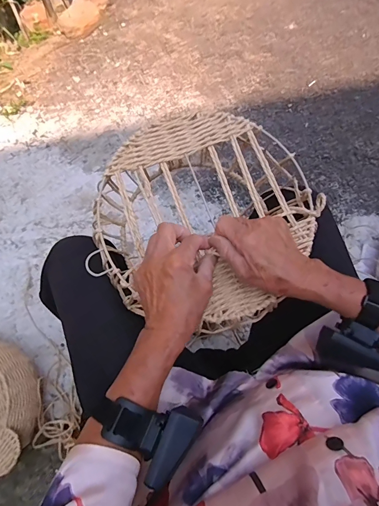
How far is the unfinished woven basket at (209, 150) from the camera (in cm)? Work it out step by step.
Edge pixels: (92, 208), (325, 207)
Actual span ≈ 30.3 cm
Apparent span = √((325 - 92)² + (208 - 207)²) = 233 px
Focal length ≈ 320 px
Depth = focal length × actual span / apparent span = 320 × 30.3 / 233 = 41.6 cm
